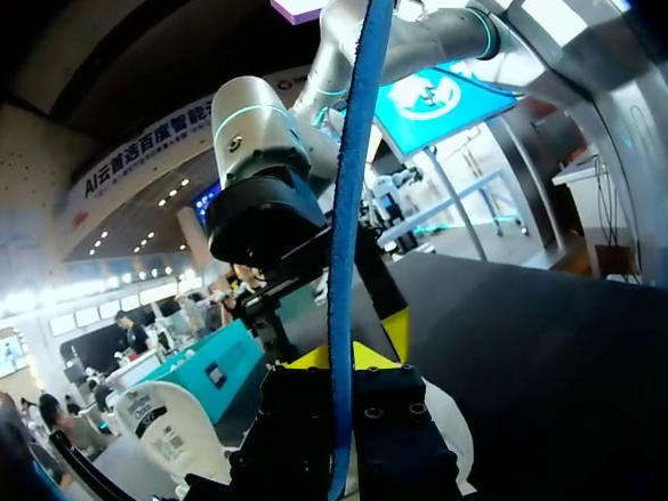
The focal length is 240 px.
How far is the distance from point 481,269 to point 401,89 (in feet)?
4.60

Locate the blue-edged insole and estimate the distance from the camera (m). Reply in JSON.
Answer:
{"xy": [348, 199], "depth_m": 0.064}

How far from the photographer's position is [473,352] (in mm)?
235

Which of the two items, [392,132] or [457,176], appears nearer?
[392,132]

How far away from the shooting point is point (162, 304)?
4873mm

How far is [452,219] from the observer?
3.83 meters

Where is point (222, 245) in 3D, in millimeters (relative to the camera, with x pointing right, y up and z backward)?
(-73, 3, -145)

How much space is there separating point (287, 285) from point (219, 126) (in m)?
0.19

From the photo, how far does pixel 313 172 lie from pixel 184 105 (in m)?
6.79

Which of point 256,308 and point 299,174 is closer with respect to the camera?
point 256,308

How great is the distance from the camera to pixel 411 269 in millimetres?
739

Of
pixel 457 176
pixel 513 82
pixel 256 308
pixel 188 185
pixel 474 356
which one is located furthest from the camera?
pixel 188 185

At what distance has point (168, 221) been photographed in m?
6.06

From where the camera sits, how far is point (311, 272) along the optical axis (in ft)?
0.66

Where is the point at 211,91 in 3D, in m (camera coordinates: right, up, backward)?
(-3.192, 4.061, -4.638)

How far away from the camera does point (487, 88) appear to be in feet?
1.18

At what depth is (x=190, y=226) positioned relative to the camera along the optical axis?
6168 mm

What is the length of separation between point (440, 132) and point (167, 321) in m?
6.00
